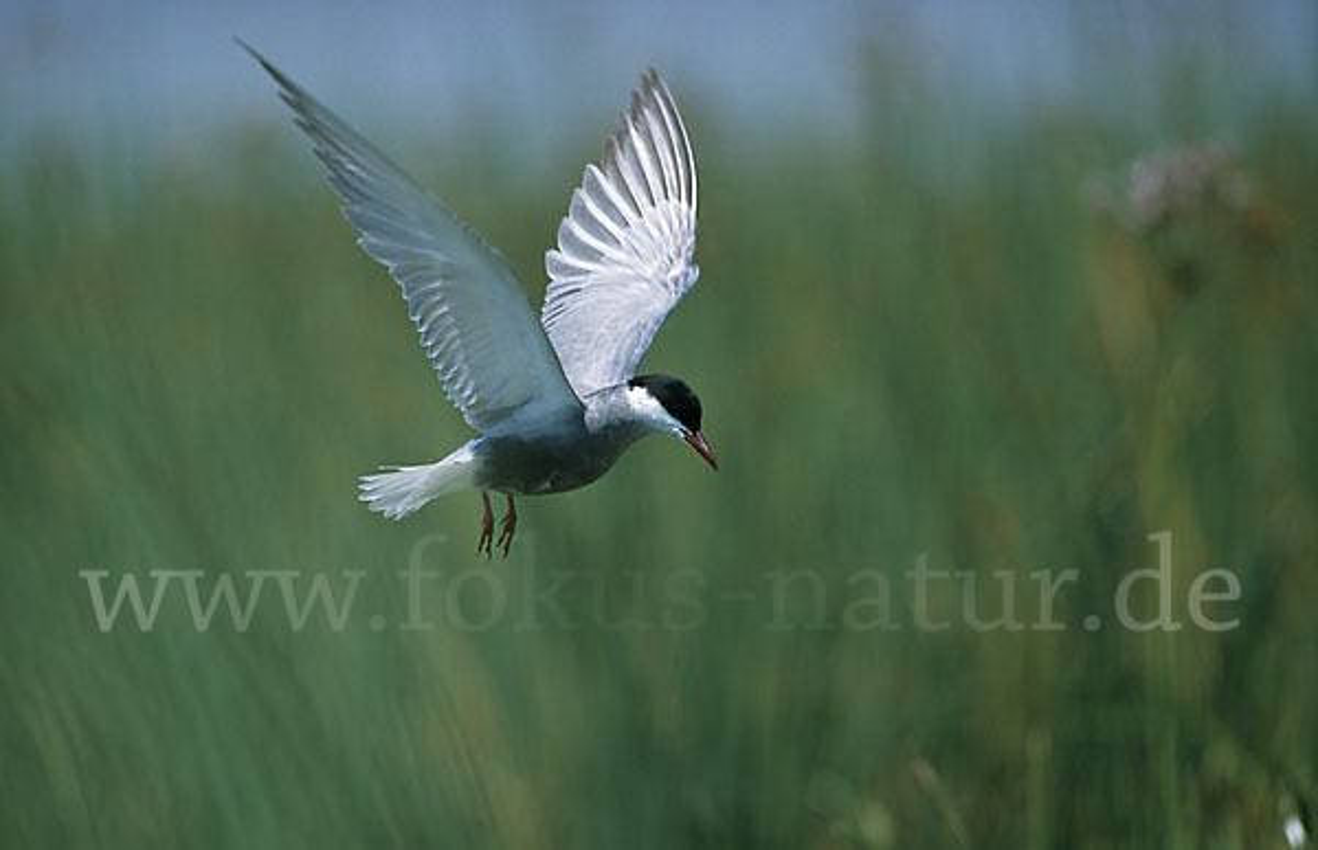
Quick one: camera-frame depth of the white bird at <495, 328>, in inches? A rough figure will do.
About 50 in

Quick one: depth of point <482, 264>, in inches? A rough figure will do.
About 50 in

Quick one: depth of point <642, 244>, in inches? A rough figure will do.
About 65 in

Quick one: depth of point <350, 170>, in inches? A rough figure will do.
About 43 in

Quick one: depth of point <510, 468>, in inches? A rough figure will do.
About 45 in

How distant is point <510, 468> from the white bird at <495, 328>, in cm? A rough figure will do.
About 16 cm

